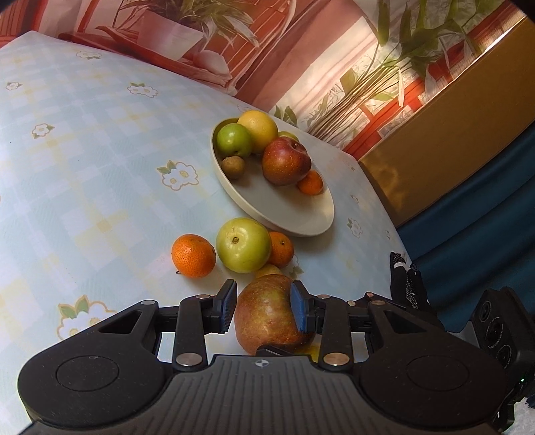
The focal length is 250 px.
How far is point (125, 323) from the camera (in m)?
0.078
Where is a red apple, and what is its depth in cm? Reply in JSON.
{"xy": [287, 162], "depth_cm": 28.1}
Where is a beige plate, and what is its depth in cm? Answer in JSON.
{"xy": [283, 209], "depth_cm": 31.2}
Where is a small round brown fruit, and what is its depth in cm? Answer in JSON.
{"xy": [233, 166], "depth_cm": 26.9}
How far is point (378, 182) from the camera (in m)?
0.835
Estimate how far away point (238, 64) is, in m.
0.475
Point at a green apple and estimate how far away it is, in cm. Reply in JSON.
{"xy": [242, 240], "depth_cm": 19.9}
